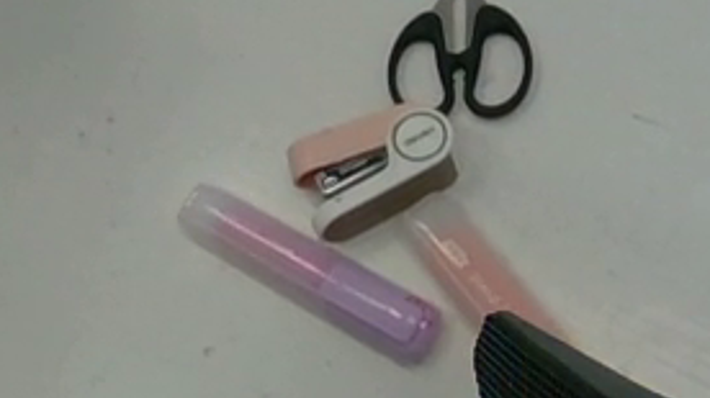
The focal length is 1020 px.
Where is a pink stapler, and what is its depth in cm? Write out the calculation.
Location: (366, 165)
Edge pixels: (315, 192), (451, 138)
Apparent size = sqrt((451 - 315)^2 + (192 - 138)^2) = 146 px
True size ≈ 5.8 cm
Distance from the camera = focal length * true size / apparent size = 1020 * 5.8 / 146 = 40.5 cm
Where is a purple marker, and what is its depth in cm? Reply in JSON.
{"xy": [356, 299], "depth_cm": 38.5}
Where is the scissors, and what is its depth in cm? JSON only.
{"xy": [430, 29], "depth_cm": 42.9}
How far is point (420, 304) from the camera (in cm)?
37.9
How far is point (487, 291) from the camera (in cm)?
37.3
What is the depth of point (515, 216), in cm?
39.3
